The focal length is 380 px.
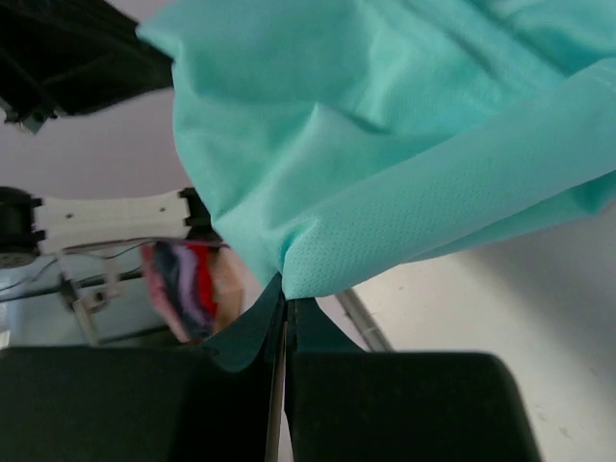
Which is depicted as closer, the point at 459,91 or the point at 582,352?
the point at 459,91

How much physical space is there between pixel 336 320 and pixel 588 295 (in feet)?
1.056

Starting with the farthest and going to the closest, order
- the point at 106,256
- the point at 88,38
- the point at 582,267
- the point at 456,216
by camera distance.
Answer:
the point at 106,256
the point at 582,267
the point at 88,38
the point at 456,216

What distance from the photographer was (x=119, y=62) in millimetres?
200

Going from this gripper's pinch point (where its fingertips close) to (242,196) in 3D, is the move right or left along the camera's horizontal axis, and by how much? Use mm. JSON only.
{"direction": "left", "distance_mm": 28}

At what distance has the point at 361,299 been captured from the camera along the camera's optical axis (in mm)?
450

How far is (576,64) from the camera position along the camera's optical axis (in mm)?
200

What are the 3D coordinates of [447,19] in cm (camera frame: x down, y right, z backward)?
(-12.5, 8.0, -21.5)

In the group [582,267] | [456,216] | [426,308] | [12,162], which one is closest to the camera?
[456,216]

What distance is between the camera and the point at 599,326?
221 millimetres

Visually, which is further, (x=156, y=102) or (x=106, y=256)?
(x=106, y=256)

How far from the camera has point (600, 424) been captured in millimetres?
228

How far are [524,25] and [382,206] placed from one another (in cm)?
17.0

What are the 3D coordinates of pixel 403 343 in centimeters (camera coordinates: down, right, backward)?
(11.0, 9.9, -38.9)

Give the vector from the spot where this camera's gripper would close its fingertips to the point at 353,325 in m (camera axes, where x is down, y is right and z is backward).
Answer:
(0.094, 0.063, -0.321)

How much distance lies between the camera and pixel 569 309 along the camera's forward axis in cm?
23.5

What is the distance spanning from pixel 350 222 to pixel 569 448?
247mm

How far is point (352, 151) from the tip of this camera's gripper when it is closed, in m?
0.064

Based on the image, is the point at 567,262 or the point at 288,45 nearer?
the point at 288,45

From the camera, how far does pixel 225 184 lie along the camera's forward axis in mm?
199

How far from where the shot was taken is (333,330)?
87 millimetres

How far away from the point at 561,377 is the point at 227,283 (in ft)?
2.610

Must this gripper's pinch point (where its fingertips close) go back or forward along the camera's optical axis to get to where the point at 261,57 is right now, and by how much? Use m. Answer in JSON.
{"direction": "forward", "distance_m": 0.052}

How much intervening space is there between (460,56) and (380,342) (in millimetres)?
311

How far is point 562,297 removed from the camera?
237mm

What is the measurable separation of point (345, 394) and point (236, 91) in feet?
0.629

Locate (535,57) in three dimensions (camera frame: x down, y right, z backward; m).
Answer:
(-0.096, 0.122, -0.200)
